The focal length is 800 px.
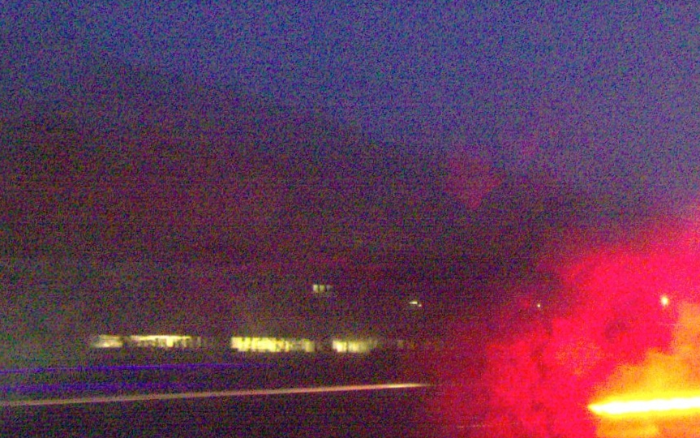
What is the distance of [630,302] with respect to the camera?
3193 mm

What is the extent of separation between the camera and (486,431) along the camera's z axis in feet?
8.16

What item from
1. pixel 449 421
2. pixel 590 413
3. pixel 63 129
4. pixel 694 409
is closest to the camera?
pixel 449 421

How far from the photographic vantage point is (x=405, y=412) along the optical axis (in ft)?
8.37

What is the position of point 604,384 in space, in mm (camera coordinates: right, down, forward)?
(985, 607, 2948)

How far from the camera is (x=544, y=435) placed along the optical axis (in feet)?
8.99

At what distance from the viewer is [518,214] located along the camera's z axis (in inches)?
1146

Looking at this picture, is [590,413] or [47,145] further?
[47,145]

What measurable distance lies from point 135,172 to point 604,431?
22371 mm

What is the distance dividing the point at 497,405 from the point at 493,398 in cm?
5

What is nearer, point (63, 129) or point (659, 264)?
point (659, 264)

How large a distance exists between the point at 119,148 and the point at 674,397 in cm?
2272

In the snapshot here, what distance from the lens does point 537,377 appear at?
2616 millimetres

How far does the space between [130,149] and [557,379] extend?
22147 mm

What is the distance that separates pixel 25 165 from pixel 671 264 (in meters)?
21.8

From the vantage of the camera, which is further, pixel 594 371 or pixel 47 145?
pixel 47 145

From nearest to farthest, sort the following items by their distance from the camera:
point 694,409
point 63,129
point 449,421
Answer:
point 449,421 < point 694,409 < point 63,129

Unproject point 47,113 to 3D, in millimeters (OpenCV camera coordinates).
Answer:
(-8197, -2703, 23526)

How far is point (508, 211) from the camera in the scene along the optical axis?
1162 inches

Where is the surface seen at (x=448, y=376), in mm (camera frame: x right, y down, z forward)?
(326, 495, 2552)

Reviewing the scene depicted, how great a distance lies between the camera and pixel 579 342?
124 inches

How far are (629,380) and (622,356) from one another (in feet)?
0.33

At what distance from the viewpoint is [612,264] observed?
327 cm
